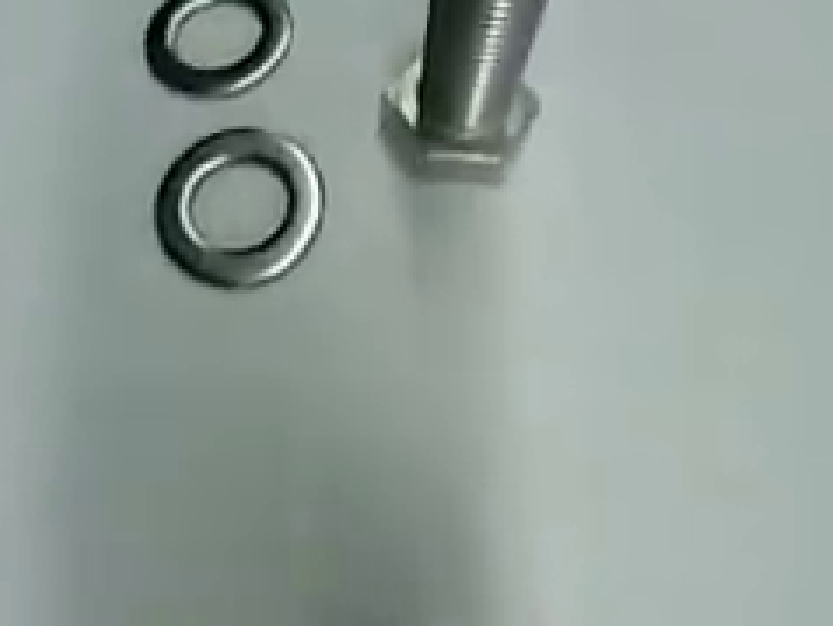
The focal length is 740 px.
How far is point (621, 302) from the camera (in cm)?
15.3
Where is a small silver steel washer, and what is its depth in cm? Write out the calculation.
Position in the image: (232, 267)
Opposite edges: (155, 209), (320, 209)
Size in the image = 320 - 155 = 165 px
Physical size ~ 3.6 cm
Depth = focal length * physical size / size in the image = 740 * 3.6 / 165 = 16.1 cm
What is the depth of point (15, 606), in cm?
14.3
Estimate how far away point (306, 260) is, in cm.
15.6
